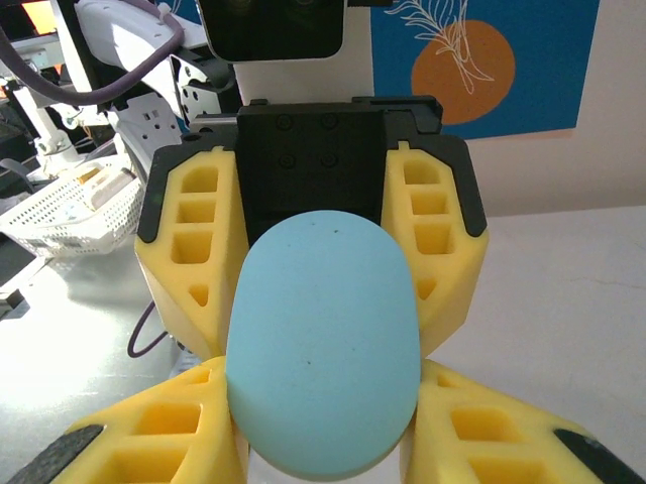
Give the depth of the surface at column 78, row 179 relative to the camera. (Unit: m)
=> 0.973 m
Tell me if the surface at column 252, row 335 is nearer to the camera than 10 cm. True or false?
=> true
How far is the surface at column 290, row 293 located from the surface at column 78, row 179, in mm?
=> 1080 mm
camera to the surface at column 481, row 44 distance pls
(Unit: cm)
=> 60.9 cm
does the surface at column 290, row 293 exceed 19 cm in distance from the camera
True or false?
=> false
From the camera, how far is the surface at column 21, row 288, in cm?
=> 76.4 cm
